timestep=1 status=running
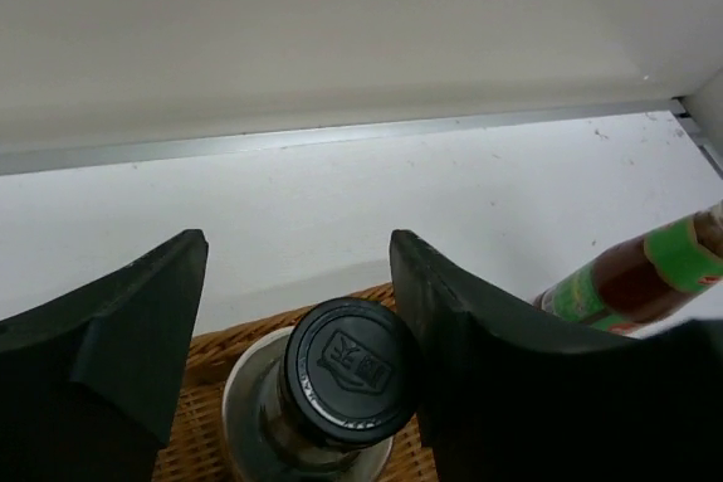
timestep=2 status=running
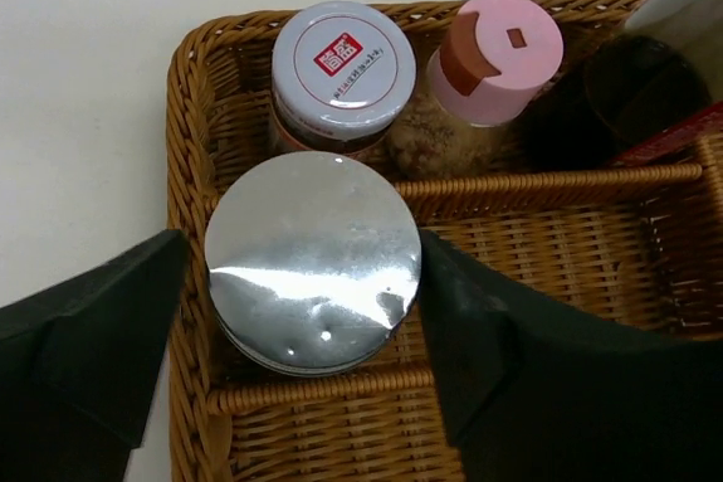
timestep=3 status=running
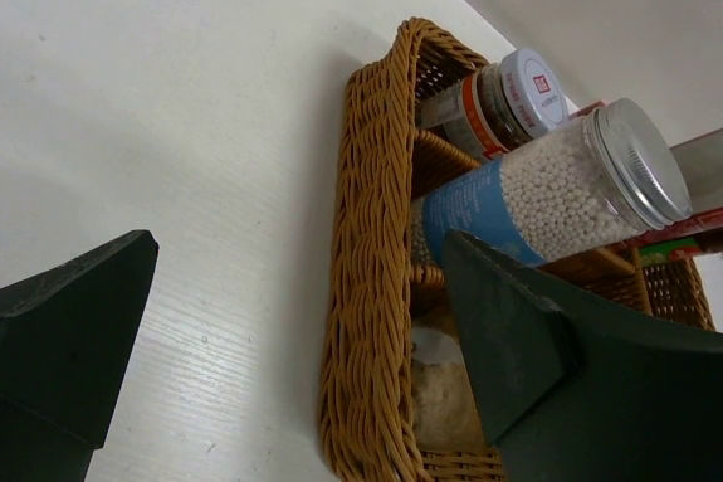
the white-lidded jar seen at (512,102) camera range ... 0.289 m
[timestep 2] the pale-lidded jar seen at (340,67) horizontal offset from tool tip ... 0.017 m right
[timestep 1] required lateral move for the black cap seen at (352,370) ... right
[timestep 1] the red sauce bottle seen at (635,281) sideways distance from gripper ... 0.211 m right
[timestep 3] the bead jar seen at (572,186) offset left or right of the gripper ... 0.117 m right
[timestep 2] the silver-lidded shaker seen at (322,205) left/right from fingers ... 0.008 m right
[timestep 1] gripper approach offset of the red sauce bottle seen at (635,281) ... 0.068 m
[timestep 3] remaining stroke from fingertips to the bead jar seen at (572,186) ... 0.051 m
